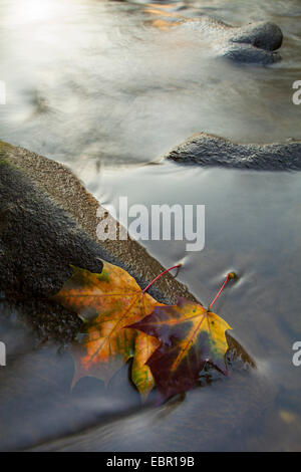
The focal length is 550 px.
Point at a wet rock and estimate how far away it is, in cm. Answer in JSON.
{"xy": [237, 38], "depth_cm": 132.2}
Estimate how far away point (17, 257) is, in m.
0.569
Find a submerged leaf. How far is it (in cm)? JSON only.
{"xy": [109, 323], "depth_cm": 52.9}
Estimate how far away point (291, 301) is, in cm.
59.7
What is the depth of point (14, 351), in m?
0.534
